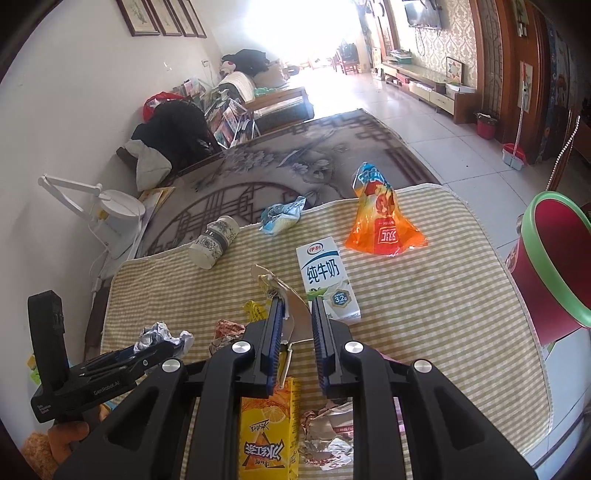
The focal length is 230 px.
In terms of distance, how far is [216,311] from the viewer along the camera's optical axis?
318mm

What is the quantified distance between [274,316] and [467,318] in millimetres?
246

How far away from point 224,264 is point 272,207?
0.12m

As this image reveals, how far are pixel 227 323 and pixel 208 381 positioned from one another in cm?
19.4

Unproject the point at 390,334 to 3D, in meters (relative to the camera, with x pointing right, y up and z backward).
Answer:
(0.109, -0.098, -0.232)

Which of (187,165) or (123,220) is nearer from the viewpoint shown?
(123,220)

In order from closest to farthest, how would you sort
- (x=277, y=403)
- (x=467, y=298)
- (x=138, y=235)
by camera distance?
1. (x=277, y=403)
2. (x=467, y=298)
3. (x=138, y=235)

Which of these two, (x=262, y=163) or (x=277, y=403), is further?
(x=262, y=163)

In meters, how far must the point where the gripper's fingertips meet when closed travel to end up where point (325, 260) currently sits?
0.15

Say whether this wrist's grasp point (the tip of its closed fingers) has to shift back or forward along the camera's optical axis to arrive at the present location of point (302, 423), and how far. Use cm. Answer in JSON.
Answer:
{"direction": "forward", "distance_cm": 4.6}

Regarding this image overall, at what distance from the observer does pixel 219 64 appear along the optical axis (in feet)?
7.16

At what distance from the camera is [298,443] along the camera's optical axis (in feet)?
0.56

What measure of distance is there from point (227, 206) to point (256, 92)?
2.43 m

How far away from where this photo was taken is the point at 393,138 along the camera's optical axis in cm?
45.9

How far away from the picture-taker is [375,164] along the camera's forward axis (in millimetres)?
416

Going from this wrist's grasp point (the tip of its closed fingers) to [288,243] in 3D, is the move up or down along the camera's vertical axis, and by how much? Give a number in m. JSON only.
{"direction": "up", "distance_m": 0.046}

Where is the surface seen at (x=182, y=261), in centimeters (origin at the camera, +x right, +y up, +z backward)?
(-22.3, -2.5, -40.7)

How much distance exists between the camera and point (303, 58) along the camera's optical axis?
147.95 inches

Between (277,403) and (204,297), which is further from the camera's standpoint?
(204,297)

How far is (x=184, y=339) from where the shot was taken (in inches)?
8.07

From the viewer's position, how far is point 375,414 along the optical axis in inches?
1.87

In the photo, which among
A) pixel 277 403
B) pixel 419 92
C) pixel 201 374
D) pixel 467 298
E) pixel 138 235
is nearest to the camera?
pixel 201 374

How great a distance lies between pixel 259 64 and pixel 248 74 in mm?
253

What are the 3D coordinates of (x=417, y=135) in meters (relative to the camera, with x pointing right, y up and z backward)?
(1.139, 1.060, -1.705)

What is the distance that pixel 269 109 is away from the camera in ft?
5.77

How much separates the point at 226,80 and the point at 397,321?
2.26 m

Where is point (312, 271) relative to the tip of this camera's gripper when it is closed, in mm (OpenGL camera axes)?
(19, 9, -139)
